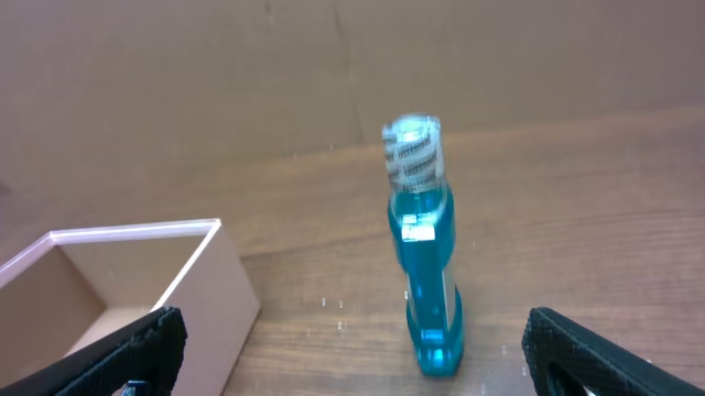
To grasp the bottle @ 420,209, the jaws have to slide right.
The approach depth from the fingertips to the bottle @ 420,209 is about 9.7 cm.
